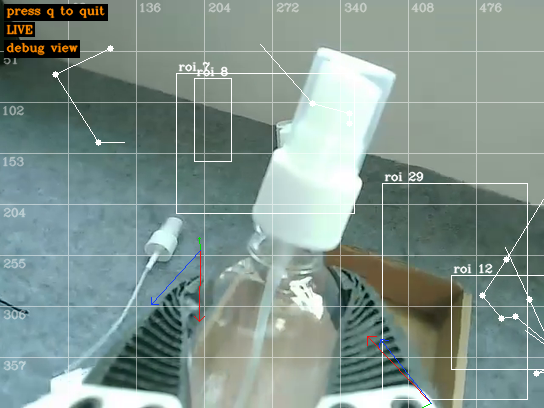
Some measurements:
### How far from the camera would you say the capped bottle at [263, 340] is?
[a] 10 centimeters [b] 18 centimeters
a

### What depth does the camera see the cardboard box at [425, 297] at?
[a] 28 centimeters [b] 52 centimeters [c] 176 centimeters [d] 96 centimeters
a

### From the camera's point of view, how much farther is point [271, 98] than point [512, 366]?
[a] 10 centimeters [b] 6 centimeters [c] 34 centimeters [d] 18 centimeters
d

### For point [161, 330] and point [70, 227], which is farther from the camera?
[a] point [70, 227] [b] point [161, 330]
a

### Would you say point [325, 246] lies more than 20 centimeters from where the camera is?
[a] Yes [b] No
b

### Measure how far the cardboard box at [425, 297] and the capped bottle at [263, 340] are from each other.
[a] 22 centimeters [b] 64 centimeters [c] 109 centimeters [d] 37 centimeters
a

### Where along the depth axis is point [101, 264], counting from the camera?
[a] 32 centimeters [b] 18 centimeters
a

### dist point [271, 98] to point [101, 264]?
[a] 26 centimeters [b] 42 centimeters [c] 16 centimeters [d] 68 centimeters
a

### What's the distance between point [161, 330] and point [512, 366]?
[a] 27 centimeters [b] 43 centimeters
a

